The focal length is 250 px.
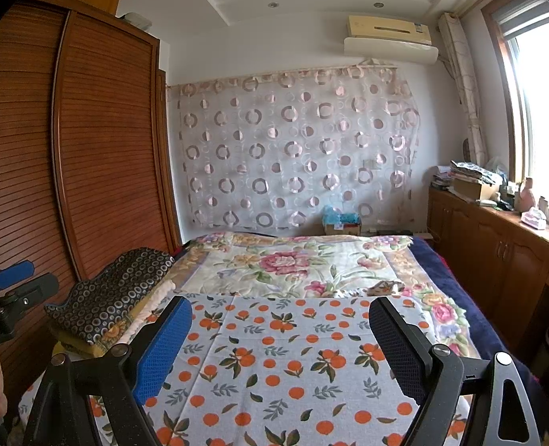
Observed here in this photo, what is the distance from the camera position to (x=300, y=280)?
1094 millimetres

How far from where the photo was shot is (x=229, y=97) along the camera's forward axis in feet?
6.59

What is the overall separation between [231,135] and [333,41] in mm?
1254

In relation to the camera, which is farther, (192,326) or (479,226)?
(479,226)

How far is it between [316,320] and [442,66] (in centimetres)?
246.3

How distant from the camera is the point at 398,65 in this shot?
5.434ft

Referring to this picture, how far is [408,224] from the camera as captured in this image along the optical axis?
2027mm

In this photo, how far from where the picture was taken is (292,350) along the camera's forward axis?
1.200 feet

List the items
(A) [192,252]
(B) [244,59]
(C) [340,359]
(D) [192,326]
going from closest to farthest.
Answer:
(C) [340,359] < (D) [192,326] < (A) [192,252] < (B) [244,59]

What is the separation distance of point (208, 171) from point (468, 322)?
7.265ft

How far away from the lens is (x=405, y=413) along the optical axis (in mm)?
214

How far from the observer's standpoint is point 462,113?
1643mm

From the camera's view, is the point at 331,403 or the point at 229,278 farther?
the point at 229,278

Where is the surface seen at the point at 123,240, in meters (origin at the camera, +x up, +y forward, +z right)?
(-0.077, 1.024, -0.719)

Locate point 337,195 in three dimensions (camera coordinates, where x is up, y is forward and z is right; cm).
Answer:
(24.0, 210.3, 53.9)

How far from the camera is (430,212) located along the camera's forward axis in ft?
6.31

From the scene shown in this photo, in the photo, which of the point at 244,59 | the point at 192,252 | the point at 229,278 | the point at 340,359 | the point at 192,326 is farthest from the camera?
the point at 244,59

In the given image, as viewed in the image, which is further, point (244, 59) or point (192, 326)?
point (244, 59)

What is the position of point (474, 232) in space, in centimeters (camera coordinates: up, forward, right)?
(-4.7, 124.7, 131.7)

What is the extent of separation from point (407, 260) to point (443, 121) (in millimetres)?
1506

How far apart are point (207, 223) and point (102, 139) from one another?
1534 millimetres

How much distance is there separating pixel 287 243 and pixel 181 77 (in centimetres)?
191.8

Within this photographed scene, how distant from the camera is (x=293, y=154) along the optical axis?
6.778 feet
